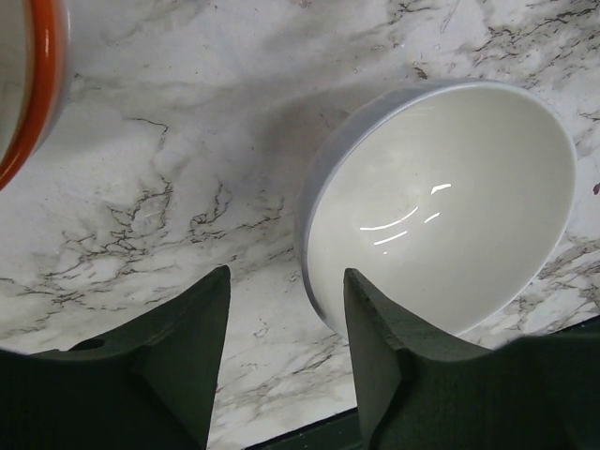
Question: Nearer to camera: the point at [123, 229], or the point at [329, 372]? Return JSON.
Answer: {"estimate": "point at [123, 229]"}

Question: What's the distance from my viewpoint to the point at [91, 149]? I need it in cm. Return JSON.
Answer: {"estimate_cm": 15.5}

Question: Which is closer: the point at [442, 316], the point at [263, 363]? Return JSON.
Answer: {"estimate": "point at [442, 316]"}

Question: From the viewpoint of this shot, is the point at [55, 295] under 10 centimeters away? Return JSON.
Answer: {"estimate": false}

Question: Is the point at [200, 260] less than 10 centimeters away from where the picture was taken? Return JSON.
Answer: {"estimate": false}

